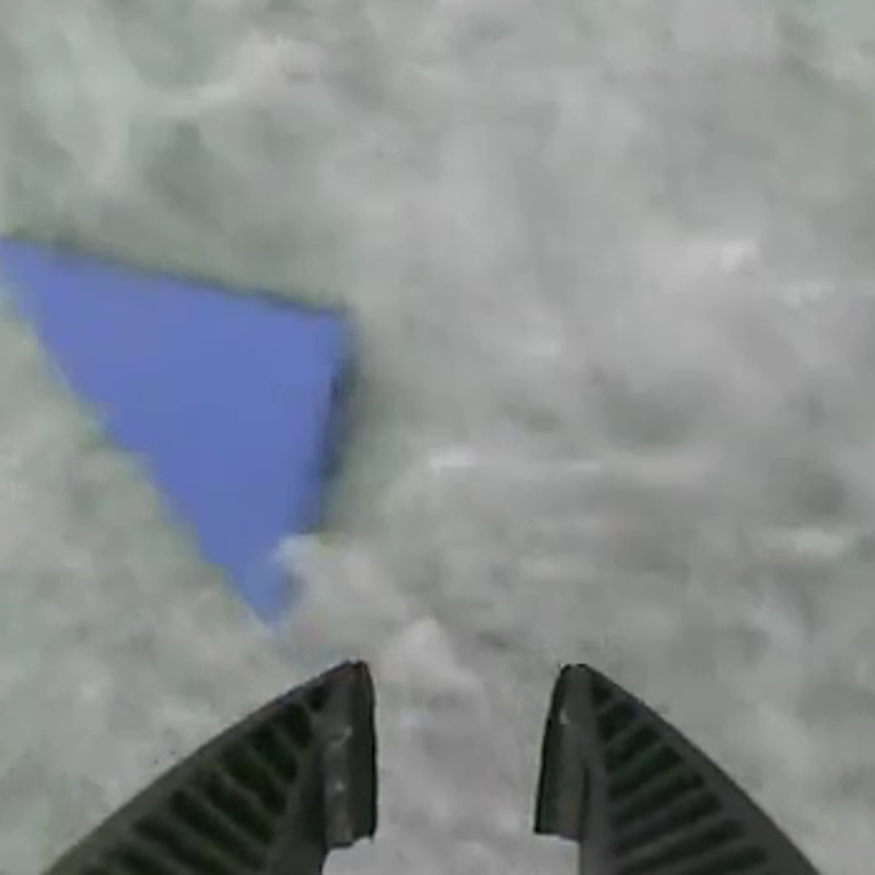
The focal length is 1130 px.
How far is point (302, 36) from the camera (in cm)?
14.9
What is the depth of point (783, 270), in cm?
17.0
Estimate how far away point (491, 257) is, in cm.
16.3
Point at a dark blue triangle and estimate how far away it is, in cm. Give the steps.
Position in the image: (202, 401)
Opposite edges: (118, 443), (292, 303)
Apparent span = √((292 - 118)² + (443 - 303)²) = 223 px
Actual span ≈ 3.2 cm
Depth = focal length · actual span / apparent span = 1130 · 3.2 / 223 = 16.2 cm
